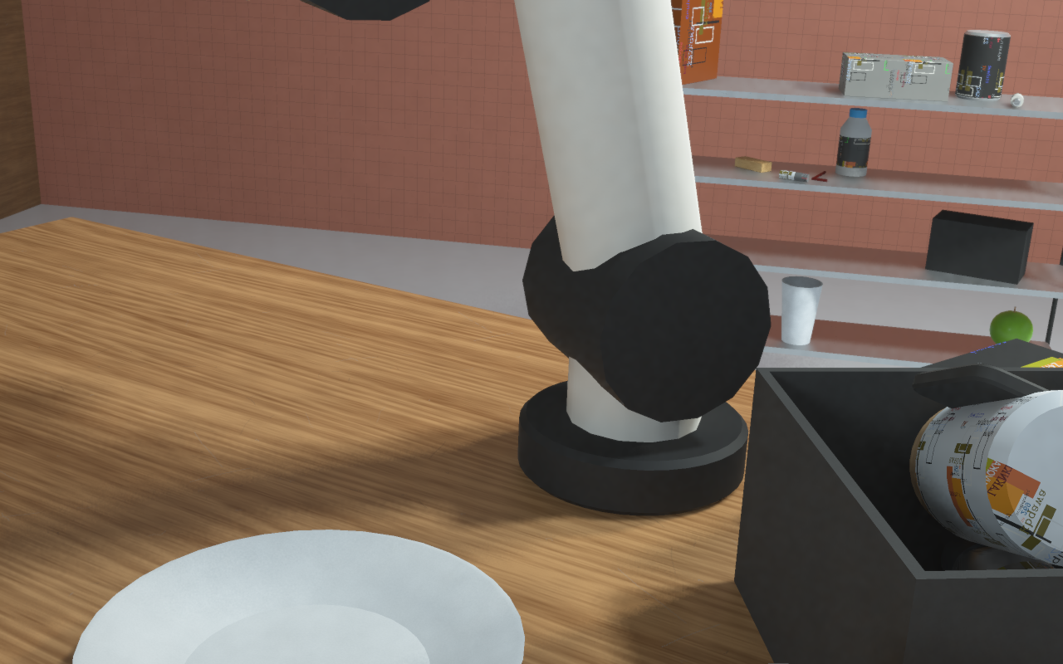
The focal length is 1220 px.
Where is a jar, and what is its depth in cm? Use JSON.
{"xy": [996, 473], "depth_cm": 49.5}
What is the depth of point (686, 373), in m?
0.69
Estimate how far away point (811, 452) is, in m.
0.52
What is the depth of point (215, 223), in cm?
405.0
